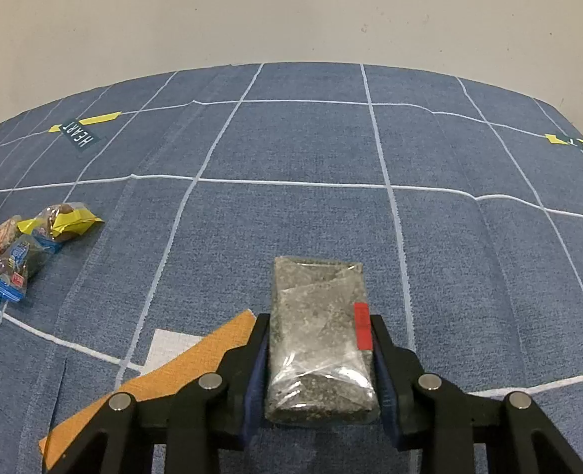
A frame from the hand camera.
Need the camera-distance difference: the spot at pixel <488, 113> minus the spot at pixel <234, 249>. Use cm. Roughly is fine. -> About 10 cm.
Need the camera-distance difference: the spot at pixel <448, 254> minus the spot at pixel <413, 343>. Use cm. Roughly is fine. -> About 3 cm.
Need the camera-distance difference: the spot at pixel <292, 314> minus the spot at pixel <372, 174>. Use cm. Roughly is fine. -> About -9 cm.
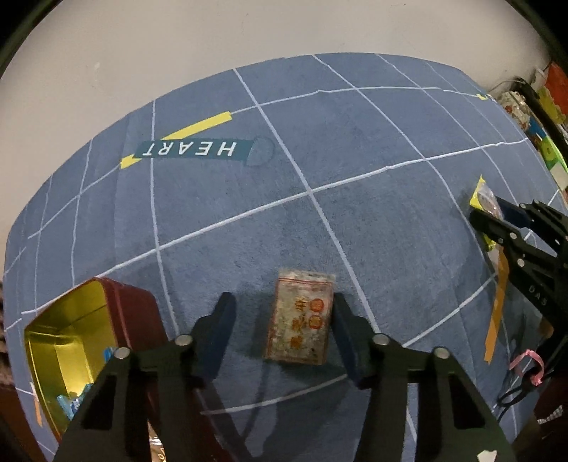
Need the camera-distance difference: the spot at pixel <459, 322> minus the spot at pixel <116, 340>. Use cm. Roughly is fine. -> About 4 cm.
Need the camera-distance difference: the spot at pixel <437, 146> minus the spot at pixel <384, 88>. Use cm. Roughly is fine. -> About -4 cm.
